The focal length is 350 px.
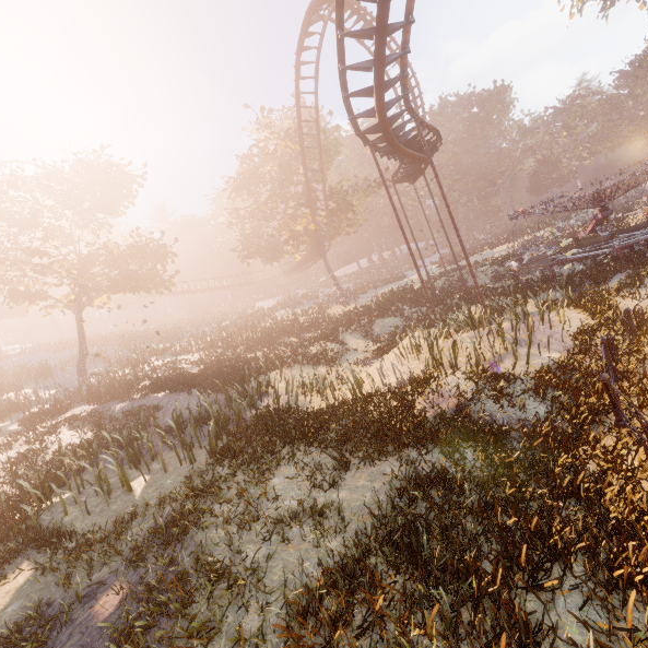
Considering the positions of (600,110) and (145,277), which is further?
(600,110)

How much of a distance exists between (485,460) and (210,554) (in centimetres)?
548

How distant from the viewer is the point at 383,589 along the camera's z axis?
14.6ft

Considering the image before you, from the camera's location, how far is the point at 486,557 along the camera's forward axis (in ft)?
14.9

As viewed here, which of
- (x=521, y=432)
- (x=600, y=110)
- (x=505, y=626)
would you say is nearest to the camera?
(x=505, y=626)

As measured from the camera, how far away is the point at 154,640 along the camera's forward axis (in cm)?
460

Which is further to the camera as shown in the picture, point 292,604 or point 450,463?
point 450,463

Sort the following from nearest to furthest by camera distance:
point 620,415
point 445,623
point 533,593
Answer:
point 445,623, point 533,593, point 620,415

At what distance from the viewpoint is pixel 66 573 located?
21.6ft

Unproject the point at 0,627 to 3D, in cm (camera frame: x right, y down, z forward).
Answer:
(-543, 509, 594)

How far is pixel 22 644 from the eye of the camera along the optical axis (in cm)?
516

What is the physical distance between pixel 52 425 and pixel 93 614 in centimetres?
1533

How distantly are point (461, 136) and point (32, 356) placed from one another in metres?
84.2

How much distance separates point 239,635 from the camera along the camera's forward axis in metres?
4.34

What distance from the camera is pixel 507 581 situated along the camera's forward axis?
4343mm

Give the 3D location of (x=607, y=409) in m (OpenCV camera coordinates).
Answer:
(6.32, 1.90, 7.94)

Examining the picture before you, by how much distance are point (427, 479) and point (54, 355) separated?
4547cm

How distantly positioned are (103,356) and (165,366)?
10.5 m

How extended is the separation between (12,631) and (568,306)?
18.6 metres

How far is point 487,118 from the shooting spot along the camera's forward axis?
67.6 m

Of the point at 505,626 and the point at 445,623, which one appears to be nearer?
the point at 505,626

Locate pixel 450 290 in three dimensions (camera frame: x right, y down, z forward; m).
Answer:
(10.30, -2.78, 28.51)

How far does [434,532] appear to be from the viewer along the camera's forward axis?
5157mm
